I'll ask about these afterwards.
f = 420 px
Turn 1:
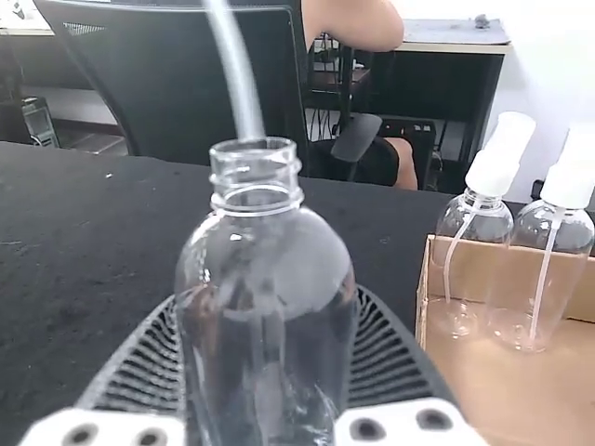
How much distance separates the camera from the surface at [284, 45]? 0.62 m
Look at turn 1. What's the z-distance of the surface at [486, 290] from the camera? 0.28 m
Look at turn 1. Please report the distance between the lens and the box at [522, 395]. 0.24 m
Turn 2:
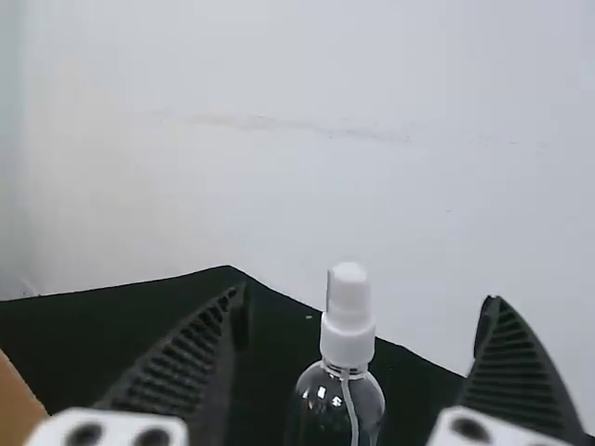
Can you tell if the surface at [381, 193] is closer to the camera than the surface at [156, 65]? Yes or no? yes
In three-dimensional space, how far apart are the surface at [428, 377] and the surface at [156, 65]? 0.56 m
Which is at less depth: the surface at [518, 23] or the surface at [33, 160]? the surface at [518, 23]
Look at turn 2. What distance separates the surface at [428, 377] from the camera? 0.40 m
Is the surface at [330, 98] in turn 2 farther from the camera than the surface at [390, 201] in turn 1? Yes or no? yes
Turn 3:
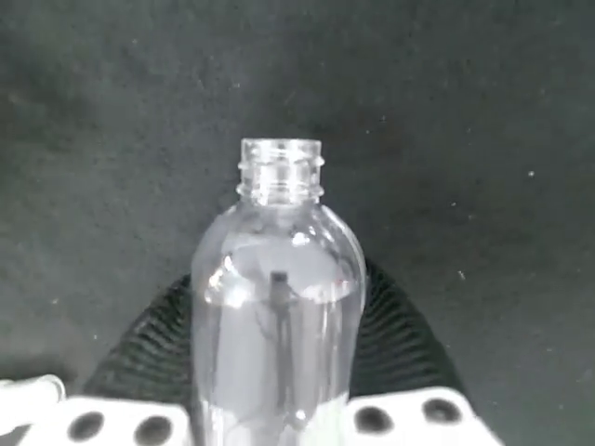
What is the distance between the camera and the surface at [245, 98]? 0.11 m
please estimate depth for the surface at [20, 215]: 0.13 m
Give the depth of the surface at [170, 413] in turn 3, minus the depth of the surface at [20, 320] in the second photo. -0.31 m
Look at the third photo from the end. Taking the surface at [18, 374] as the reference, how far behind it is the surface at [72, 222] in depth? 0.14 m
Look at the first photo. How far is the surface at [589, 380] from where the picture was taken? 0.25 m
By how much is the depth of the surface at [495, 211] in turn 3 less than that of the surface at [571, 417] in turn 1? 0.11 m
